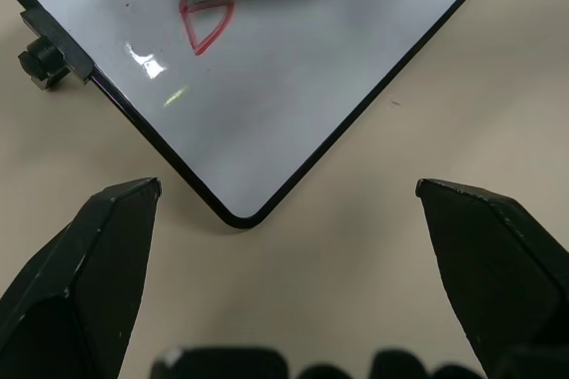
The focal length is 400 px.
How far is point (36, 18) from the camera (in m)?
0.144
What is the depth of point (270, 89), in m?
0.178
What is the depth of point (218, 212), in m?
0.166
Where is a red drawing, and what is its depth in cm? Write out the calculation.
Position in the image: (186, 9)
Edges: (205, 50), (206, 0)
Apparent span = sqrt((206 - 205)**2 + (50 - 0)**2) = 50 px
Physical span ~ 2.2 cm
Depth = focal length * physical span / apparent span = 400 * 2.2 / 50 = 17.6 cm
